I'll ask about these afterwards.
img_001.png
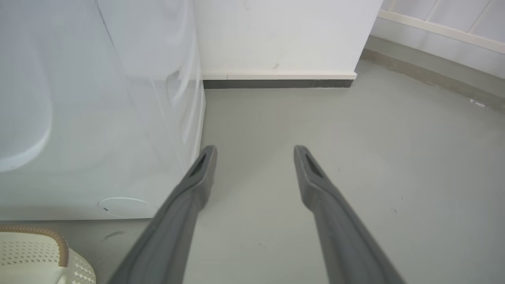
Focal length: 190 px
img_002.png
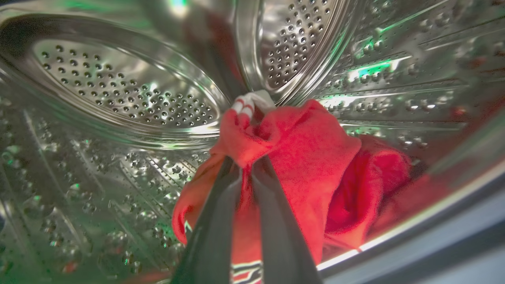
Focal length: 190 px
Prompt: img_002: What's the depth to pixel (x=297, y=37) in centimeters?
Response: 34.2

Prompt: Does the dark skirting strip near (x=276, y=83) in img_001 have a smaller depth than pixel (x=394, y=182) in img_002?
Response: no

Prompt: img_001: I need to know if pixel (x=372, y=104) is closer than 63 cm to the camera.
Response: no

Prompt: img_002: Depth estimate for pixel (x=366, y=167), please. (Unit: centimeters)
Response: 18.7

